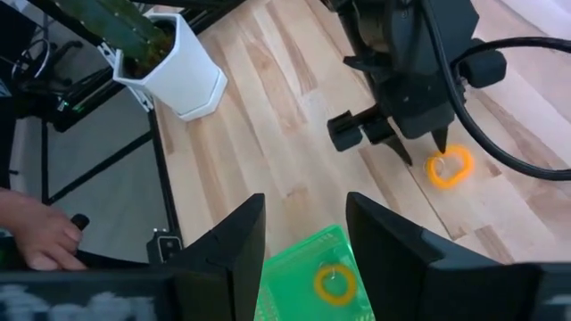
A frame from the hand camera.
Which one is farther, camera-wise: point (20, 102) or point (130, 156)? point (130, 156)
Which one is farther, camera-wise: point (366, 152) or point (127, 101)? point (127, 101)
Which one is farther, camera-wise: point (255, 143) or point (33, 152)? point (33, 152)
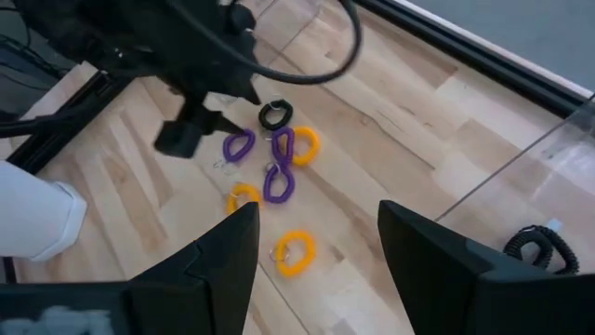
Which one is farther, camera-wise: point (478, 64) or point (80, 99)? point (80, 99)
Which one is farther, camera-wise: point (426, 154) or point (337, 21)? point (337, 21)
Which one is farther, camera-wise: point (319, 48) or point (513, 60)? point (319, 48)
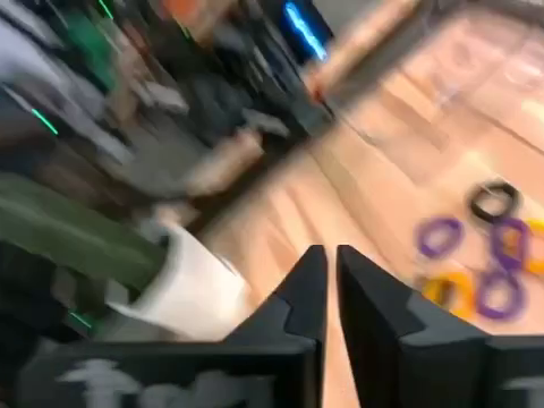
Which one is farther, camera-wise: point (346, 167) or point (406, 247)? point (346, 167)
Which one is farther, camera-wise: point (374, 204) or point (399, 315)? point (374, 204)
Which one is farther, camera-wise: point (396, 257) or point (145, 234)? point (145, 234)
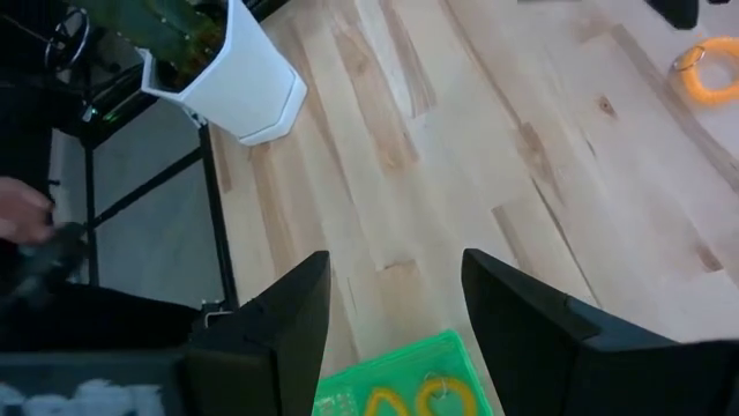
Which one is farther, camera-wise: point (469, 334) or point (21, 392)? point (469, 334)
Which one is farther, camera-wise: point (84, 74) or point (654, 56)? point (84, 74)
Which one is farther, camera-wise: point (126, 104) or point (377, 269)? point (126, 104)
